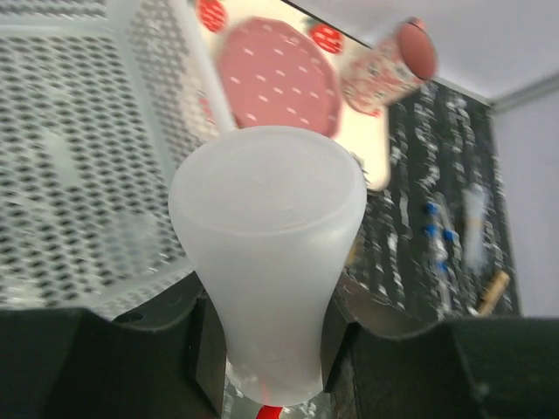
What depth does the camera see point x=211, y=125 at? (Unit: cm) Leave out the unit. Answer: 31.7
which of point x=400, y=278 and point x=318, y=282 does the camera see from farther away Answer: point x=400, y=278
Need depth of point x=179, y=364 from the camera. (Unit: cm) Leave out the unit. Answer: 6.2
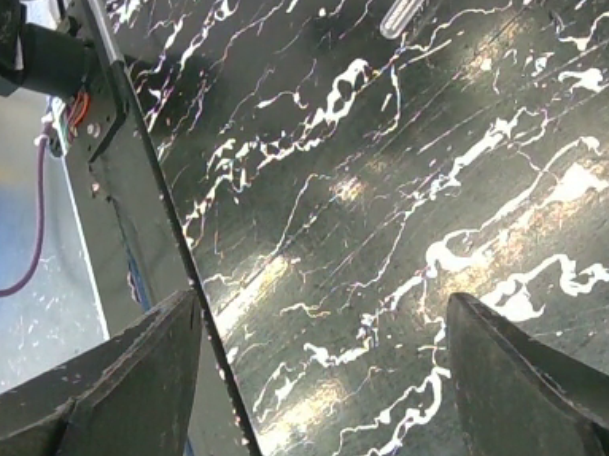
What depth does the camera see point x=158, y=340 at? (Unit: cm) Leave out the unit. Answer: 11.3
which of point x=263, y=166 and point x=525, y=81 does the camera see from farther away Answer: point x=263, y=166
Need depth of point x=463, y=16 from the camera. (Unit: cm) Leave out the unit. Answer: 32.8
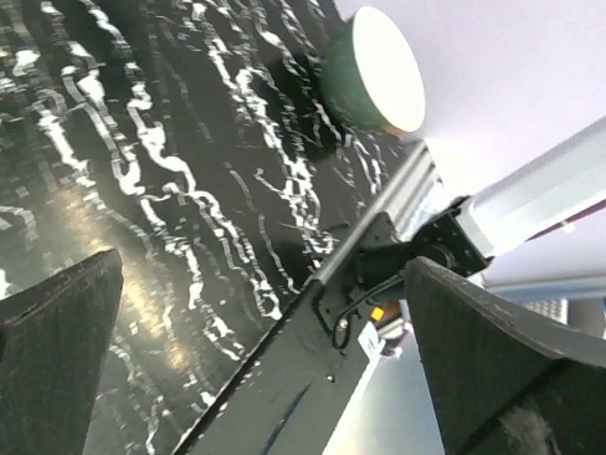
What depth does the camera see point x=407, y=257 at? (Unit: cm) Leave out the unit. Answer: 50.9
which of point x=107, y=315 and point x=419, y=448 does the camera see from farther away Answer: point x=419, y=448
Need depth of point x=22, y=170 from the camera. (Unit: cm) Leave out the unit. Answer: 29.9
